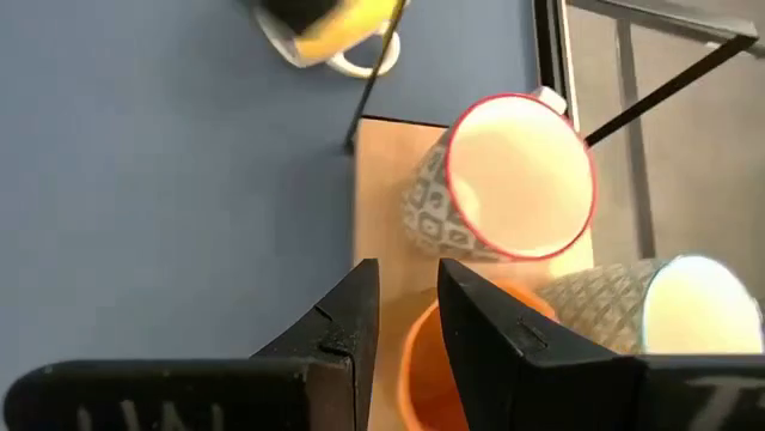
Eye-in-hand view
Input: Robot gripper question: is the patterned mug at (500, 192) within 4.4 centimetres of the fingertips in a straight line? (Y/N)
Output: N.
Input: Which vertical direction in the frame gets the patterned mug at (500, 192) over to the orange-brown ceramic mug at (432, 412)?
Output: Down.
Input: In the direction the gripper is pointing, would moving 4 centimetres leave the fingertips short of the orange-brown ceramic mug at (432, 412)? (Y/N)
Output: Y.
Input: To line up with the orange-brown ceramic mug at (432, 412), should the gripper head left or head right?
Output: Right.
